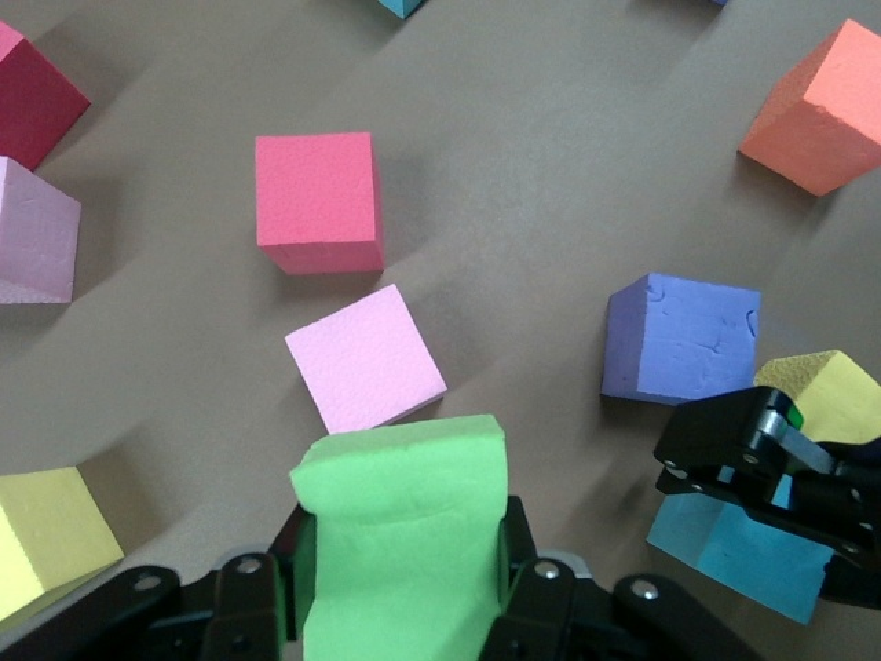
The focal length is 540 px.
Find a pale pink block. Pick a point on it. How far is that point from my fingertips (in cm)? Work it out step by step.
Where the fingertips would meet: at (411, 538), depth ≈ 16.4 cm
Pale pink block: at (368, 371), depth ≈ 25.9 cm
Ahead = object depth − fingertip depth = 25.9 − 16.4 = 9.5 cm
Right of the fingertips ≈ -2.7 cm
Down from the fingertips ≈ -4.6 cm
Total distance = √(ahead² + right² + down²) = √(9.5² + (-2.7)² + (-4.6)²) = 10.9 cm
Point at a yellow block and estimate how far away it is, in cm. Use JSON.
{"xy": [57, 537], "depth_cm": 26.2}
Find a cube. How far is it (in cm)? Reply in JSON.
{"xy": [815, 131], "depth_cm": 30.5}
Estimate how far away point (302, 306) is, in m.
0.325
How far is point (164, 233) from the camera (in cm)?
32.9
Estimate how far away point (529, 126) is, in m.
0.347
